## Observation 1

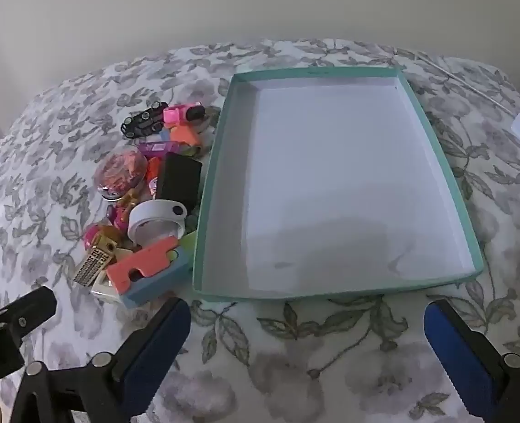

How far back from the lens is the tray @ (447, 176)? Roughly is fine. I'd say 224 mm.
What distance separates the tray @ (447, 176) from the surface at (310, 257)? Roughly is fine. Best guess: 153 mm.
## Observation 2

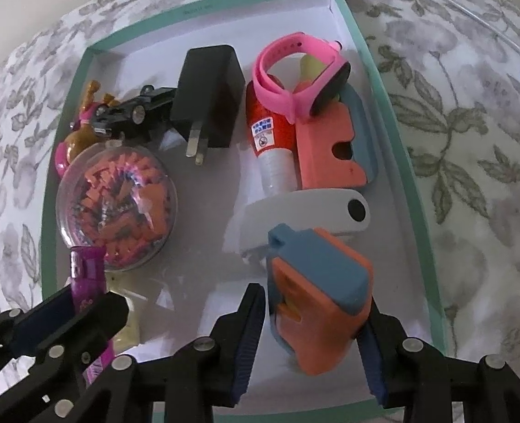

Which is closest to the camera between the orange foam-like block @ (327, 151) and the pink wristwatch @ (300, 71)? It's the orange foam-like block.
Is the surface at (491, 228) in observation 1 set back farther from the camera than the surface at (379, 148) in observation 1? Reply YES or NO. NO
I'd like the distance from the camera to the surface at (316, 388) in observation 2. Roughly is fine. 128 mm.
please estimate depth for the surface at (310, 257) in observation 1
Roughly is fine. Approximately 231 mm.
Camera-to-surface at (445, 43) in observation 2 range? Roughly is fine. I'd estimate 170 mm.
